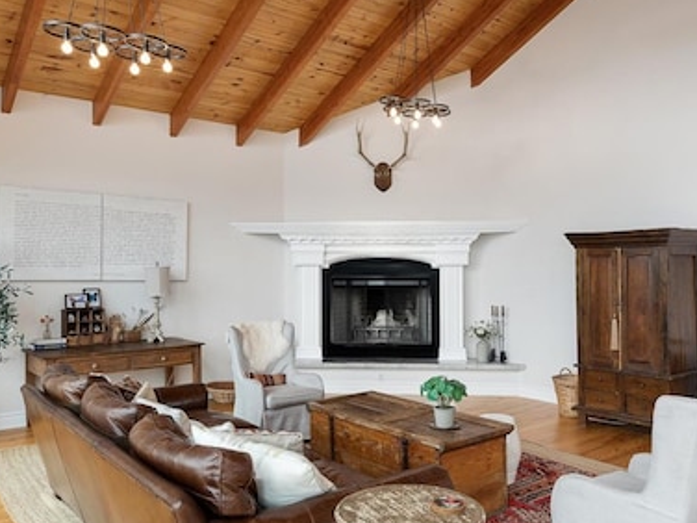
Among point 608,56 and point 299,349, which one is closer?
point 608,56

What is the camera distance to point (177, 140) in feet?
22.5

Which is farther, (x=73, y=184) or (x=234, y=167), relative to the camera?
(x=234, y=167)

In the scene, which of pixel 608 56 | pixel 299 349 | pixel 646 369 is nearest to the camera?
pixel 646 369

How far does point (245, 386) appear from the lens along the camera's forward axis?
498 cm

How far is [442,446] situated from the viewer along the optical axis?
3235 mm

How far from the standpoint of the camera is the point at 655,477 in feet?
7.57

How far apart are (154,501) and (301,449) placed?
81cm

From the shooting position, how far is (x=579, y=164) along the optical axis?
6.18m

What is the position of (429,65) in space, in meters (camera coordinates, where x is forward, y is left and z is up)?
(6.58, -0.89, 2.12)

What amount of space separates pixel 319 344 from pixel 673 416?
17.3 ft

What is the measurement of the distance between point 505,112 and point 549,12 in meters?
1.12

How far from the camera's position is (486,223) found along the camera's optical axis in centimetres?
674

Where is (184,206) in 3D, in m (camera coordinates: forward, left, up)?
(6.85, 1.78, 0.60)

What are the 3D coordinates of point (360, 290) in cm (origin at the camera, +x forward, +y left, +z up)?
(751, -16, -36)

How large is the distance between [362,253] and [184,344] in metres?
2.28

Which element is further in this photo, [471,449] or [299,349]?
[299,349]

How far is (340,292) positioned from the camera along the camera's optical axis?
293 inches

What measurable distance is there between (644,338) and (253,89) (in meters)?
4.59

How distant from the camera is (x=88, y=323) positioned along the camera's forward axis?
603cm

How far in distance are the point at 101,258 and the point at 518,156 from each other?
4.51 meters

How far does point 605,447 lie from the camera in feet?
15.5

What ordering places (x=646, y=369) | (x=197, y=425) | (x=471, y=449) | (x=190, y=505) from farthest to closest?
(x=646, y=369)
(x=471, y=449)
(x=197, y=425)
(x=190, y=505)
